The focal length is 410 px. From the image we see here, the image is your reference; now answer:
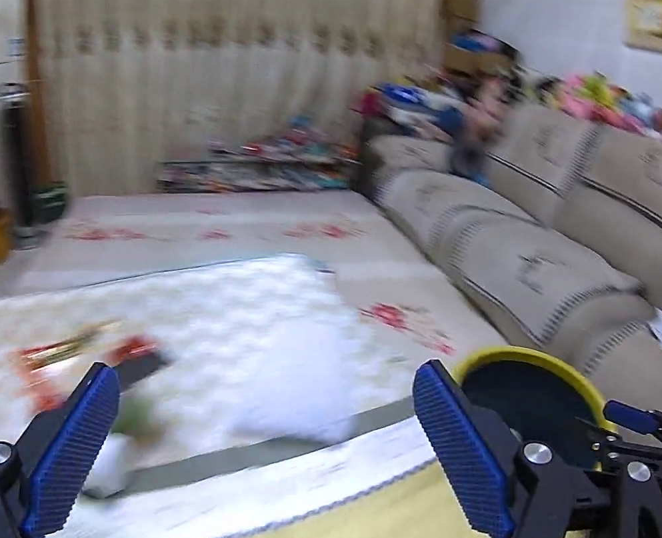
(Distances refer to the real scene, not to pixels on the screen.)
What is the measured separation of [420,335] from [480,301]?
30.3cm

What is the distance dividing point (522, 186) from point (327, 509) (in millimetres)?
2038

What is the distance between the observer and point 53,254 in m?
1.547

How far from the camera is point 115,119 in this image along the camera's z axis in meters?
2.329

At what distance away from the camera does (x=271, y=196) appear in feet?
7.917

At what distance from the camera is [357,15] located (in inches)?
98.02

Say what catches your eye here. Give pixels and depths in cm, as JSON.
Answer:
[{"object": "bin", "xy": [525, 358], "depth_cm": 50.0}]

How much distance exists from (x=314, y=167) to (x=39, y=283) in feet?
5.989

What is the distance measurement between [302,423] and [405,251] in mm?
1654

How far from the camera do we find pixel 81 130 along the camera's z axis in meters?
2.260

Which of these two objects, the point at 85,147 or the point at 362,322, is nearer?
the point at 362,322

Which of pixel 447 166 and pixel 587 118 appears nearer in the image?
pixel 587 118

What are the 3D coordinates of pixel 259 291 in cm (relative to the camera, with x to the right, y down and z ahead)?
(-7.9, 2.5, 45.3)

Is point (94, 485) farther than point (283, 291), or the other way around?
point (283, 291)

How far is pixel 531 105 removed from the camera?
199.1 cm

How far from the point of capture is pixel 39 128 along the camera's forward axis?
2024 millimetres

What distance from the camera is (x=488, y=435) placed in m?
0.082

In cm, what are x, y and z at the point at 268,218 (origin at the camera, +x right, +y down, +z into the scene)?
(-32.0, -26.1, 209.2)
